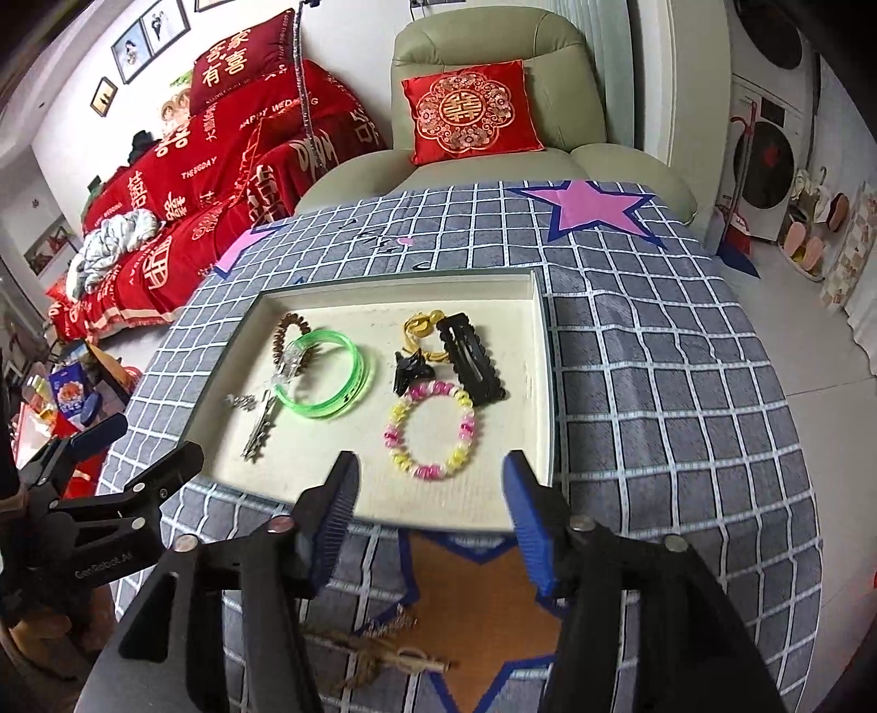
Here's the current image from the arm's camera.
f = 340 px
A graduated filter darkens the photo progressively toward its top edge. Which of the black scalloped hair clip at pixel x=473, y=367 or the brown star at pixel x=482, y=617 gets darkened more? The black scalloped hair clip
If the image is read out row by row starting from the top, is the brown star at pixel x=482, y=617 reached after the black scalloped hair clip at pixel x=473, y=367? Yes
